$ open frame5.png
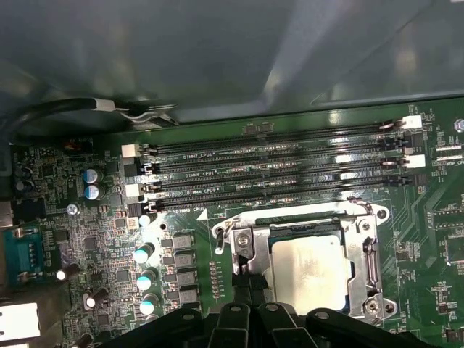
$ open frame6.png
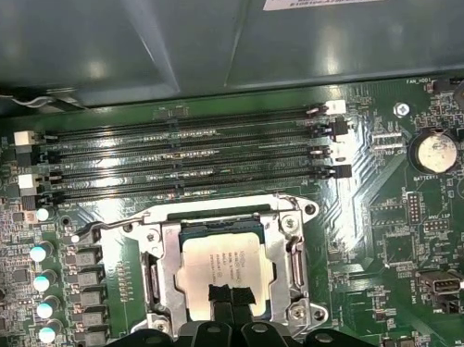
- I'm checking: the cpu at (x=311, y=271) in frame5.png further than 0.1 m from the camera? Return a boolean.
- True
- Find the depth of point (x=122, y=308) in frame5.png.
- Maybe 0.168 m.
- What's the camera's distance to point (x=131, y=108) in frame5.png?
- Its depth is about 0.137 m.
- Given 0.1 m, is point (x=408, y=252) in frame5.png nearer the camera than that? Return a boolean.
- False
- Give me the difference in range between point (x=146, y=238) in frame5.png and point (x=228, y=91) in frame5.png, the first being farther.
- Around 0.037 m deeper.
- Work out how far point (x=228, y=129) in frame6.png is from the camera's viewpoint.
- Roughly 0.190 m from the viewpoint.
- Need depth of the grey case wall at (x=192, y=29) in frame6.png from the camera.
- It's roughly 0.095 m from the lens.
